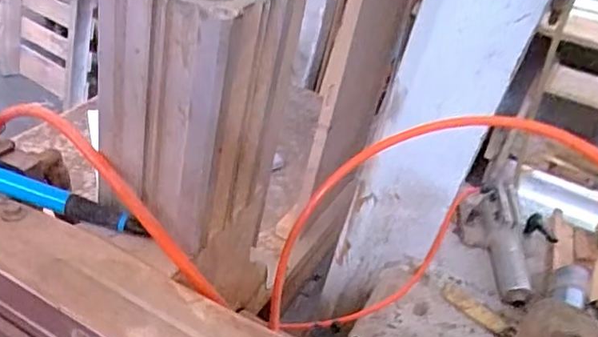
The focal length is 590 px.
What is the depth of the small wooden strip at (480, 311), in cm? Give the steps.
Edges: (443, 286), (505, 330)
Physical size ≈ 10.0 cm
Apparent size = √((505 − 443)² + (330 − 286)²) = 76 px
Depth = focal length × physical size / apparent size = 590 × 10.0 / 76 = 77.6 cm
